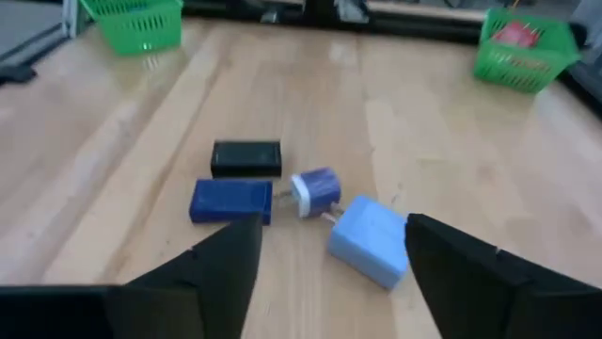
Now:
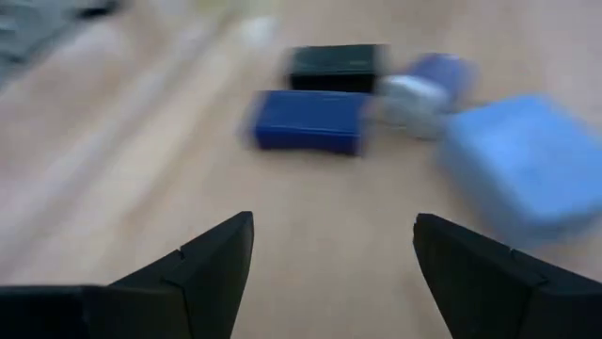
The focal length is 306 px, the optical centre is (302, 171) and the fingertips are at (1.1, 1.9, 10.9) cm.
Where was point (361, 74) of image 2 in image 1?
[266, 167]
